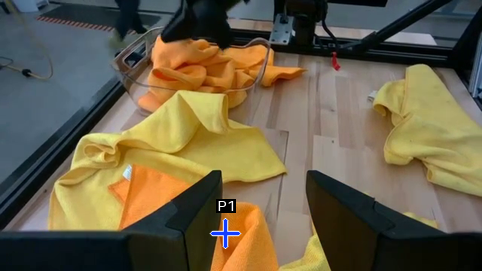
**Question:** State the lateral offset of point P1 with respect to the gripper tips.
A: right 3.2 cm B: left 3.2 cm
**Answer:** B

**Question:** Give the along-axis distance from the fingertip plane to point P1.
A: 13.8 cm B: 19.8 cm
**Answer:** A

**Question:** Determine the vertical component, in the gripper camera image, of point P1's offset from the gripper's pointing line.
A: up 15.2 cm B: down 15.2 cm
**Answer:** B

